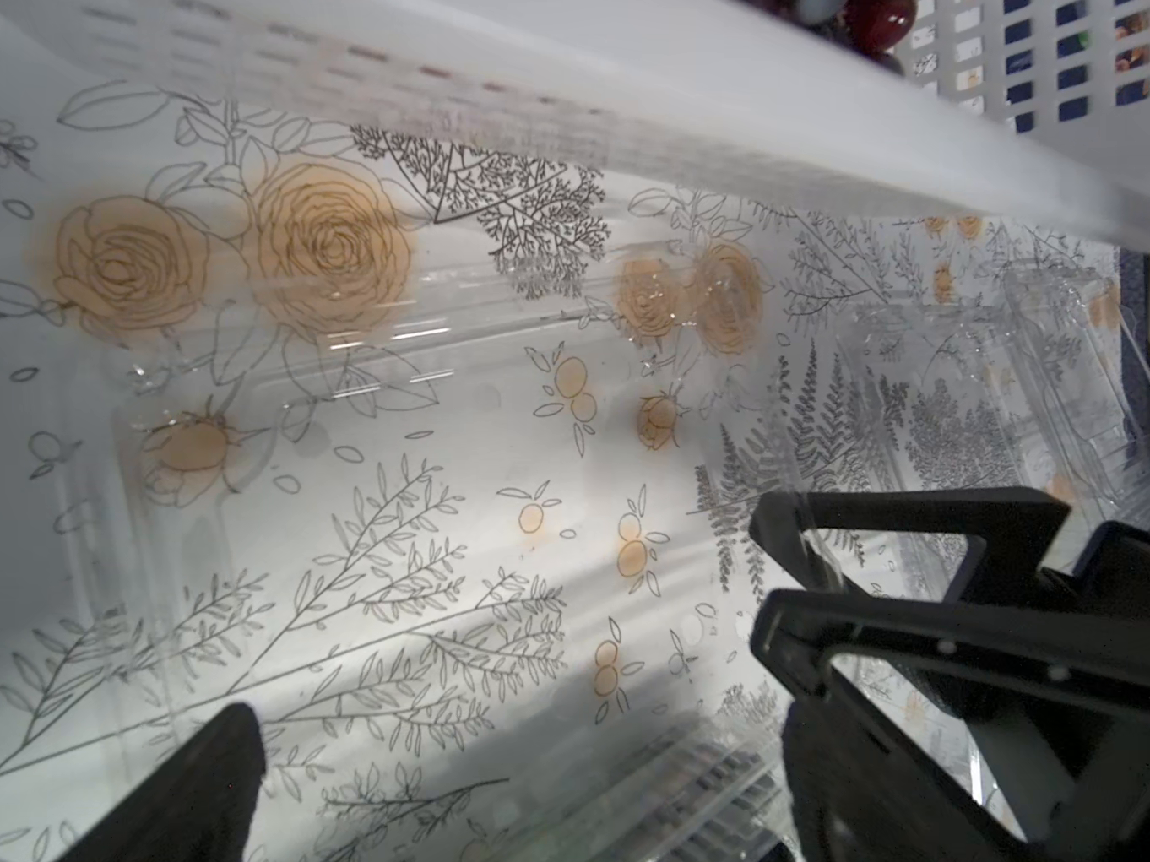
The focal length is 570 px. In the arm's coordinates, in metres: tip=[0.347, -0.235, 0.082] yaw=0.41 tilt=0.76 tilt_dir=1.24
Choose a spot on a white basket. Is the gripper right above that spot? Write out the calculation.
White basket: pixel (452, 19)
Going straight down, the gripper lands at: (385, 624)
Gap right in the picture ≈ -0.034 m, ignoring height (the point only appears right of the landing spot because of the viewpoint)
Gap up in the picture ≈ 0.074 m
Picture right, in the arm's axes = (cos(yaw), sin(yaw)) = (cos(0.41), sin(0.41)) = (0.917, 0.399)
Picture up, in the arm's axes = (-sin(yaw), cos(yaw)) = (-0.399, 0.917)
Move = gap right × picture right + gap up × picture up = -0.034 × (0.917, 0.399) + 0.074 × (-0.399, 0.917) = (-0.061, 0.054) m
Target = tip + move = (0.347, -0.235) + (-0.061, 0.054) = (0.286, -0.181) m
Length of the move = √((-0.061)² + 0.054²) = 0.081 m
Lined up (within 0.02 m)? 0.081 ≥ 0.02, so no
